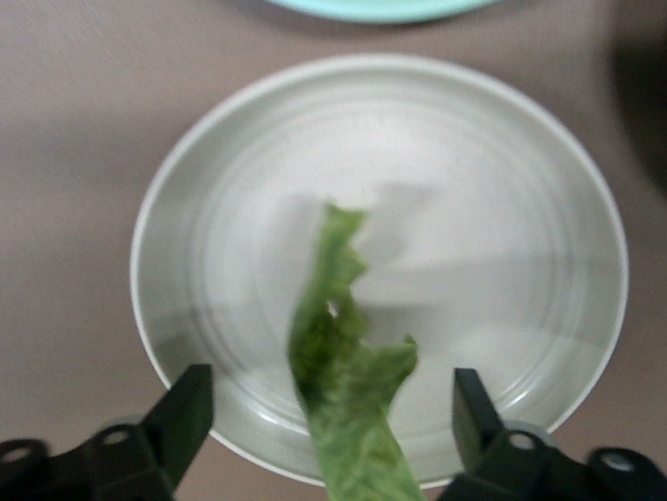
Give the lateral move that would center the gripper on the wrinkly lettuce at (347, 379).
5 millimetres right
